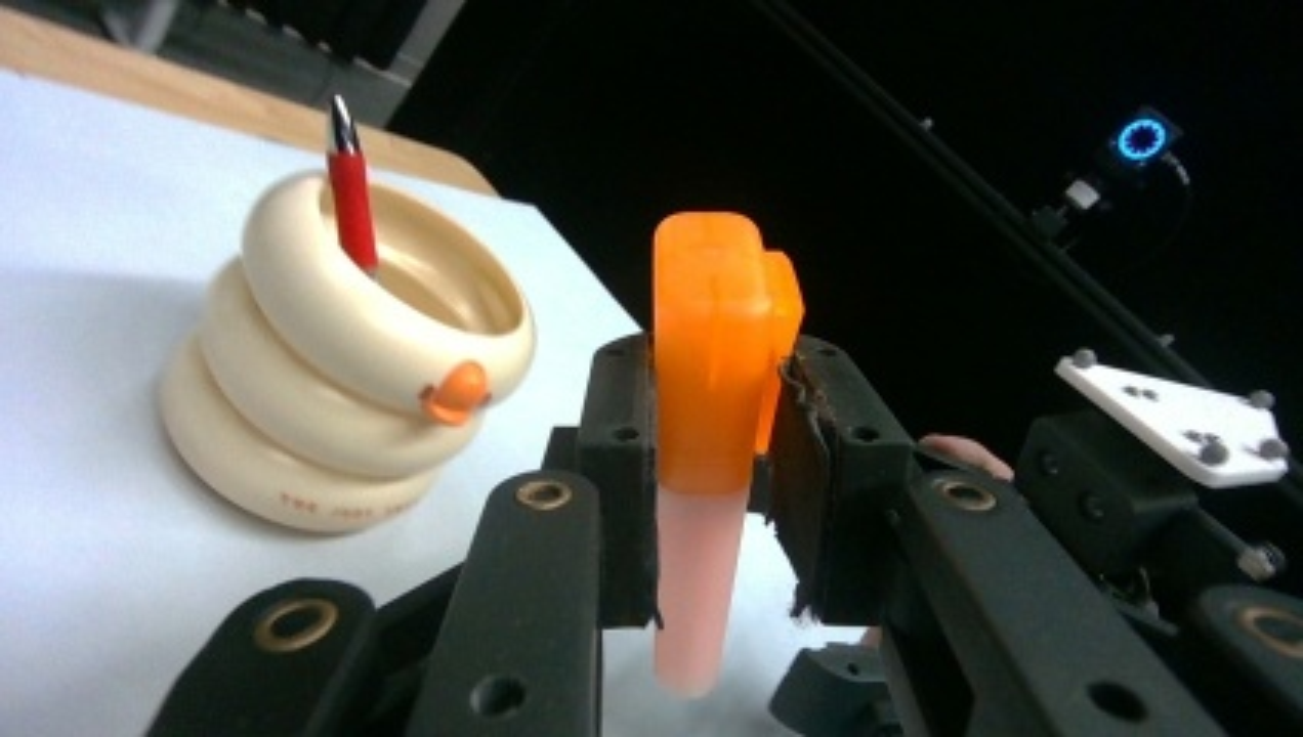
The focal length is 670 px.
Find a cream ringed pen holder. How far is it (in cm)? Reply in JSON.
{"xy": [336, 376], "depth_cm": 19.8}
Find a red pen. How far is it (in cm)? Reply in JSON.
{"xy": [345, 161], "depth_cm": 21.4}
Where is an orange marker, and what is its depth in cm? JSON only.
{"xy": [726, 290], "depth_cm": 9.0}
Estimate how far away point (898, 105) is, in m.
1.11
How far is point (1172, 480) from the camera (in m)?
0.18
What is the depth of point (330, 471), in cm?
21.9
